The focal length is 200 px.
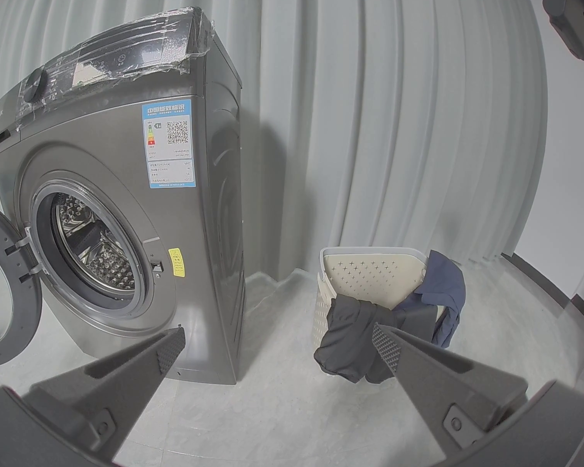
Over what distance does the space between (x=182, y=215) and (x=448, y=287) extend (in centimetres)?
63.4

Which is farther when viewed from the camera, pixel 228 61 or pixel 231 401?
pixel 231 401

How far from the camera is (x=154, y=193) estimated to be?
234 mm

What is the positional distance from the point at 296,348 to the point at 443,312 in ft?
1.606

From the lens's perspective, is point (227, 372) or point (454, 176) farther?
point (454, 176)

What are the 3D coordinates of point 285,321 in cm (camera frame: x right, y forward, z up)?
(-2.4, 77.8, -35.7)

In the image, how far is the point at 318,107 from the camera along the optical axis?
72.3 cm

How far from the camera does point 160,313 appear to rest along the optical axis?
342mm

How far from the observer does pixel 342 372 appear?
42.3cm

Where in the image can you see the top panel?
[113, 53]

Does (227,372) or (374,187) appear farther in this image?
(374,187)

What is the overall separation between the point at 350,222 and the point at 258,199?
450 mm

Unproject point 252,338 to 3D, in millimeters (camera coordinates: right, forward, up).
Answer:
(-141, 691, -391)

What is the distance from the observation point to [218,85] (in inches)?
10.57

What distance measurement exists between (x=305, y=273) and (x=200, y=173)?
89.2 centimetres

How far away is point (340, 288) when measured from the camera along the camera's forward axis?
0.702 m

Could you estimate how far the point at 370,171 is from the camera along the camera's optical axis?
82.3cm

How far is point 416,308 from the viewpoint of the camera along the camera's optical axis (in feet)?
1.470
